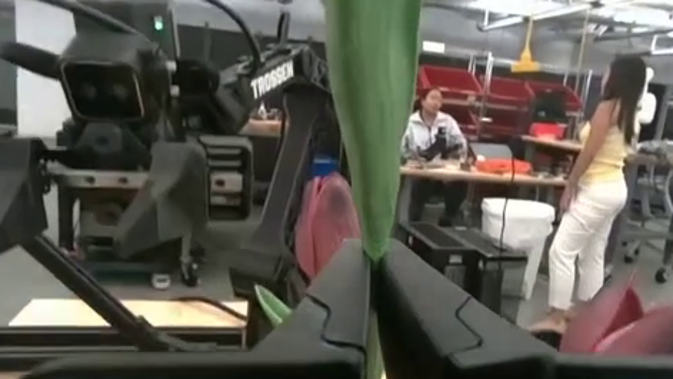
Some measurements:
Camera-to-spot at [505, 96] range (meters)? -> The spot at [505, 96] sits about 4.44 m away.
camera to the spot at [666, 291] distance pls
(in meters) -> The camera is 3.34 m from the spot at [666, 291].
At what distance from the camera does the spot at [133, 148] appear (meters)? -> 0.29 m, roughly.
Estimate how far from the lens the spot at [495, 25] is. (in meters) -> Roughly 4.84 m.
Could you estimate how far the spot at [430, 75] is from the camera (meters)? -> Close to 4.27 m.
delta depth the spot at [493, 19] vs the spot at [383, 293] (meters)? -> Approximately 4.74 m.
Please give distance of the spot at [133, 148] from the spot at [505, 96]. (in meters) -> About 4.59 m, straight-line.
